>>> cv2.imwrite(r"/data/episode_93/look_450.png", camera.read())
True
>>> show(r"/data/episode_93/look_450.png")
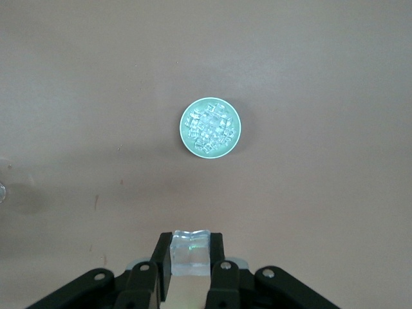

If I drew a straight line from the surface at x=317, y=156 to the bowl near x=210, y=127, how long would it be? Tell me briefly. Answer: Close to 27.4 centimeters.
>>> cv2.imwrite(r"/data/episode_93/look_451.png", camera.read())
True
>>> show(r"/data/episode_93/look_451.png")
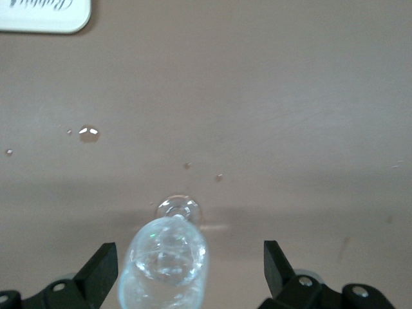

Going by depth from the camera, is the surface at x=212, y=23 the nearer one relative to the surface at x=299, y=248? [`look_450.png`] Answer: Yep
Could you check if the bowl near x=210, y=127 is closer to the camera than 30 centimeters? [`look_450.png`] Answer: Nope
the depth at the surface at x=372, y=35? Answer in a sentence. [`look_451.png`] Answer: It's roughly 38.4 centimeters from the lens.
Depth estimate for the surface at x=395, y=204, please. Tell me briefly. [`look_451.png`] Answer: Depth: 39.4 centimeters.
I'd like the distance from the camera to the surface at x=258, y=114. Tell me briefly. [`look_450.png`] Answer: 59.0 centimeters, roughly.
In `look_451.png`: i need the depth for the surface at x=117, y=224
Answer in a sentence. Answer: The camera is 38.2 centimeters from the surface at x=117, y=224.
